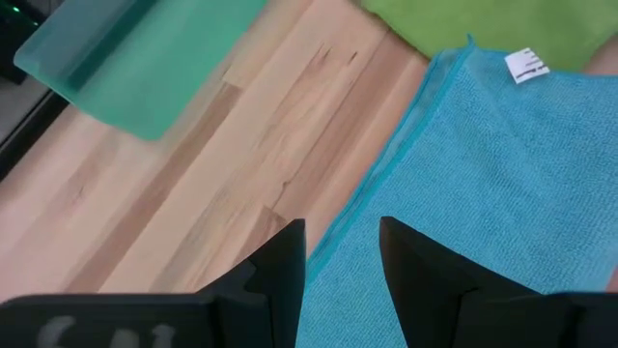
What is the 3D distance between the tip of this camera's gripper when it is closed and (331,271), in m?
0.114

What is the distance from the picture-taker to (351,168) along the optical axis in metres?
0.242

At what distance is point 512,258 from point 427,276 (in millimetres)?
153

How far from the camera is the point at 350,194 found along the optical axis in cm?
23.4

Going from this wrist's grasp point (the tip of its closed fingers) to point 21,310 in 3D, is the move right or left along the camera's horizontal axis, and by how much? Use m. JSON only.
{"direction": "left", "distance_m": 0.043}

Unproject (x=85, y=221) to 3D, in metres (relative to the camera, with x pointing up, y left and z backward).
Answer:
(-0.043, 0.219, -0.300)

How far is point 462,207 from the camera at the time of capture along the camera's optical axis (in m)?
0.206

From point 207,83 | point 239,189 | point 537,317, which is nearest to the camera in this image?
point 537,317

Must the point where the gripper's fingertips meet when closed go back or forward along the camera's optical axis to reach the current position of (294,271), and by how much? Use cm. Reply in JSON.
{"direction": "back", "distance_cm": 3.0}

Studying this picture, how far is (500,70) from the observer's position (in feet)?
0.766

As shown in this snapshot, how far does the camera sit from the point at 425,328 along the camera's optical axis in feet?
0.238

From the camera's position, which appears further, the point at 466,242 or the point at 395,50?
the point at 395,50

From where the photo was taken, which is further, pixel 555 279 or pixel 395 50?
pixel 395 50

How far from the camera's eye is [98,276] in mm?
271

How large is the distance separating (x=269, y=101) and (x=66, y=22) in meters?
0.267

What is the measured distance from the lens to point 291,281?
0.248 ft

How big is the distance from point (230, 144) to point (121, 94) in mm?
175

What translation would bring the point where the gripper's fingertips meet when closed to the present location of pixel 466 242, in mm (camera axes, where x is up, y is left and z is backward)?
(-22, -88, -88)

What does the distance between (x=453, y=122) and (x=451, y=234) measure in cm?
8.4

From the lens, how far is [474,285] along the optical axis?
0.060 meters

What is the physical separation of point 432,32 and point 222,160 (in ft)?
0.699

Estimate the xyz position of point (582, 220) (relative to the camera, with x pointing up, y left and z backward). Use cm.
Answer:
(-2.6, -16.1, -18.4)

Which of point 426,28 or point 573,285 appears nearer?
point 573,285

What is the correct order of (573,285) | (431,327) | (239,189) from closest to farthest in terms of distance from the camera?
(431,327), (573,285), (239,189)

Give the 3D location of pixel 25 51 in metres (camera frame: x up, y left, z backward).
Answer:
(0.135, 0.307, -0.332)

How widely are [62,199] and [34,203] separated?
0.040 meters

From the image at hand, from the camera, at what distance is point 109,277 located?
0.267m
